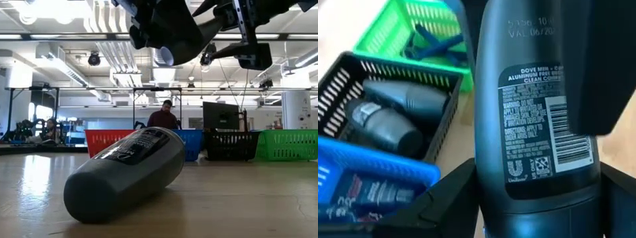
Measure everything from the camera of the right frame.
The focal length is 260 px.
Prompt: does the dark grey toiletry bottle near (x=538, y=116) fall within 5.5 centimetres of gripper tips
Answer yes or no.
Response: yes

